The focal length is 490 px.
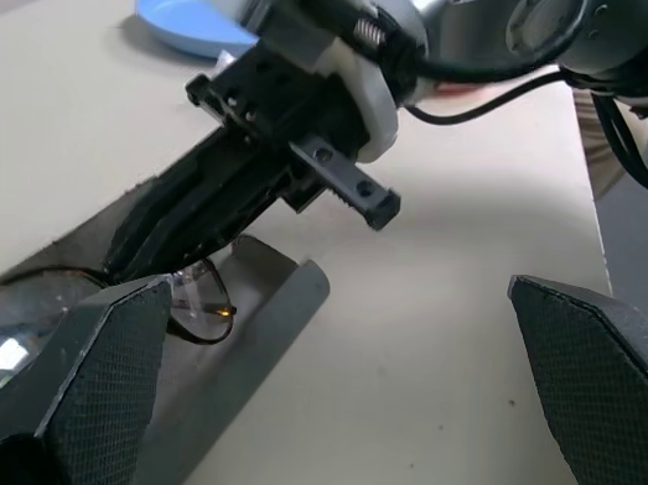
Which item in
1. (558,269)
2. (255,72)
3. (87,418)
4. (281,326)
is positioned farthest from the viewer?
(558,269)

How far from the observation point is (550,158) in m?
0.41

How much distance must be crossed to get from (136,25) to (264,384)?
0.45 meters

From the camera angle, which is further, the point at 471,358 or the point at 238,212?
the point at 471,358

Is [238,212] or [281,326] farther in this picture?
[281,326]

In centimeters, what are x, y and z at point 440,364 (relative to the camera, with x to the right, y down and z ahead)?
(5.6, 5.9, 24.0)

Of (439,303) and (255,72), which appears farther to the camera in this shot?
(439,303)

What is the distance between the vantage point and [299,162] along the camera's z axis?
183 mm

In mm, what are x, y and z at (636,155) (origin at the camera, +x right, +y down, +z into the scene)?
(177, -49, 286)

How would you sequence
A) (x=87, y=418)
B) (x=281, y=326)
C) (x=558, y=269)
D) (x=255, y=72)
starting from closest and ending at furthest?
(x=87, y=418), (x=255, y=72), (x=281, y=326), (x=558, y=269)

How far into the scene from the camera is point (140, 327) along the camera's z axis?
0.08 metres

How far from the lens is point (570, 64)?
0.23 metres

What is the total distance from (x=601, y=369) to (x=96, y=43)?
516mm

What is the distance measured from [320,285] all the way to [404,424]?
84 millimetres

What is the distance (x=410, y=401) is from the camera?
8.78 inches

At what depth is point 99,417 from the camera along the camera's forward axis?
66 mm

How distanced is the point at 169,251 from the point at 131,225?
0.02 metres

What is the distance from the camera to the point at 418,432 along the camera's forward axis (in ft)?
0.70

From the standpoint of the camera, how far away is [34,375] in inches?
2.42

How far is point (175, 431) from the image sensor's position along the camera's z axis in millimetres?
195

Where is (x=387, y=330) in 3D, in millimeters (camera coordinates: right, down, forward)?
(32, 45, 251)

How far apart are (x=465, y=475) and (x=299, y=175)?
139mm
